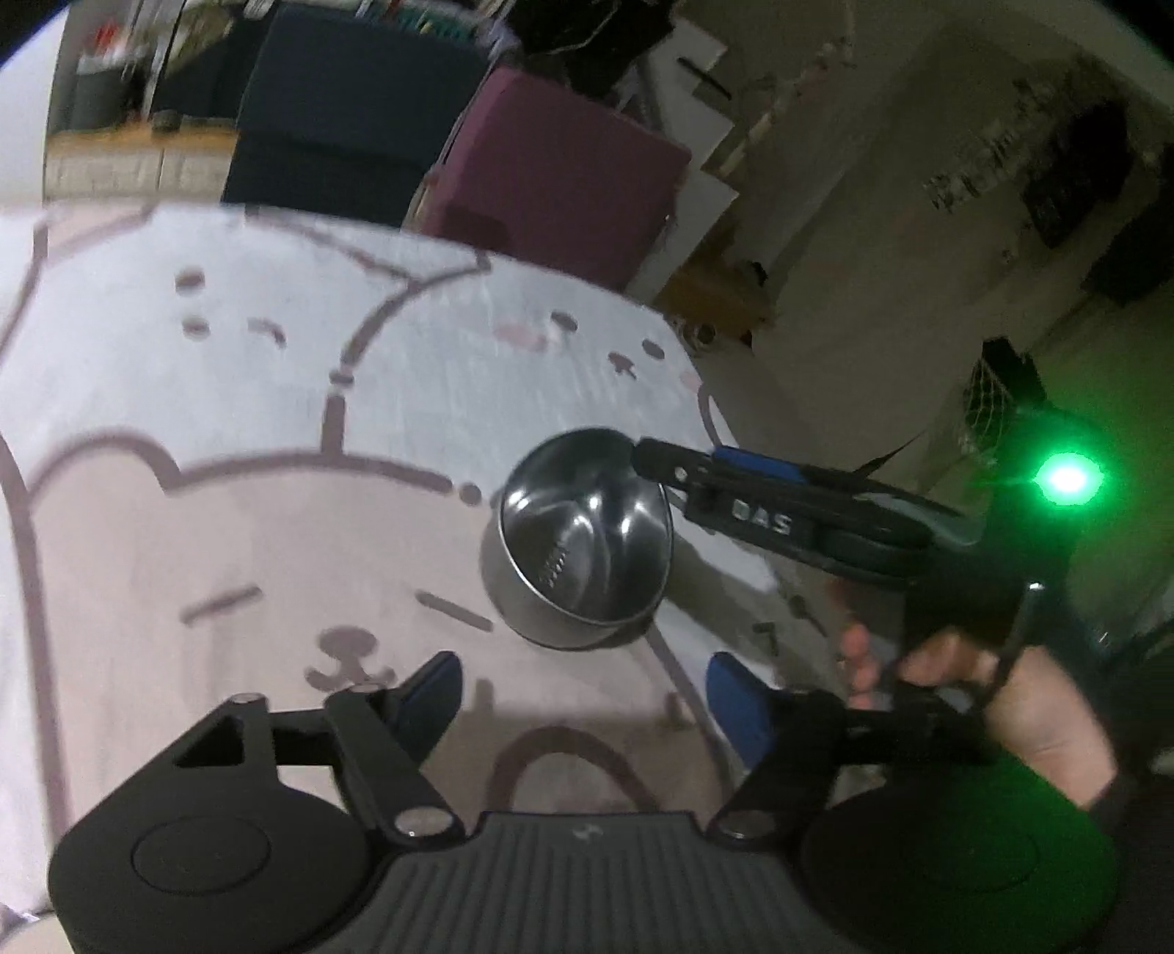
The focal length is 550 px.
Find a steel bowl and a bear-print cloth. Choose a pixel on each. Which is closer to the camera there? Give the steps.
Steel bowl: at (582, 543), depth ≈ 28.9 cm
Bear-print cloth: at (219, 514), depth ≈ 20.0 cm
Comparison: 20.0 < 28.9
Answer: bear-print cloth
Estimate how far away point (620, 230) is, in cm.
179.6
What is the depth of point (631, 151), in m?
1.49
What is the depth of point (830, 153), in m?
2.10
